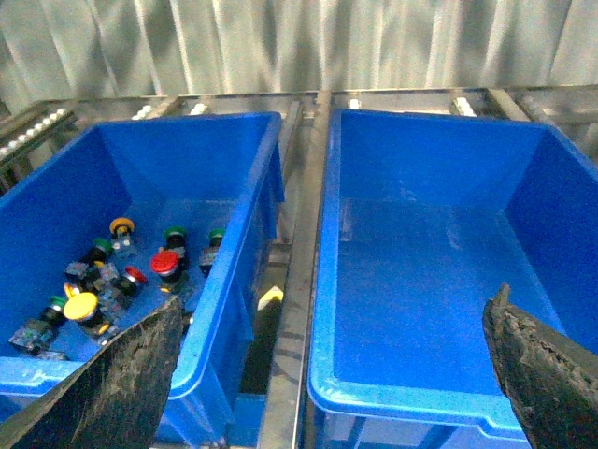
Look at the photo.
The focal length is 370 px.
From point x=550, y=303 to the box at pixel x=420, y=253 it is 193 mm.
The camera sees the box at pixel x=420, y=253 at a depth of 608 mm.
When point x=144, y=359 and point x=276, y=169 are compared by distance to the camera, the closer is point x=144, y=359.
